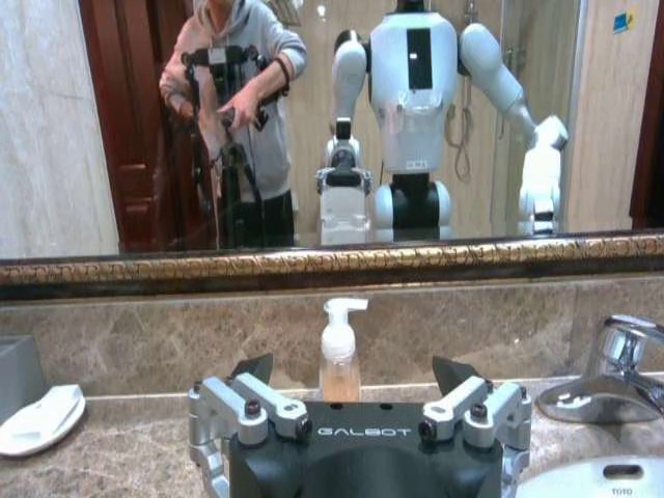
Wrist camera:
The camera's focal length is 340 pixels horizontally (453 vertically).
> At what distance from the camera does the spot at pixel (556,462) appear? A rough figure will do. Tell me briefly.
About 13 in from the camera.
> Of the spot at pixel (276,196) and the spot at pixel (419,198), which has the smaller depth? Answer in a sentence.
The spot at pixel (419,198) sits closer.
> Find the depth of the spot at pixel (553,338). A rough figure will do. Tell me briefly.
About 16 in from the camera.
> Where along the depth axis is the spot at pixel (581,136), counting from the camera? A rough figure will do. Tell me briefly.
Estimated at 62 in.
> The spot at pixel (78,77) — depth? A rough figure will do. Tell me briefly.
Roughly 31 in.
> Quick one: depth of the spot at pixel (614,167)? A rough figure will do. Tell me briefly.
56 in from the camera.
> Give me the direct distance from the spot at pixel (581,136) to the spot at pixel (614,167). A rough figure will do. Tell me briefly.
Roughly 9 in.
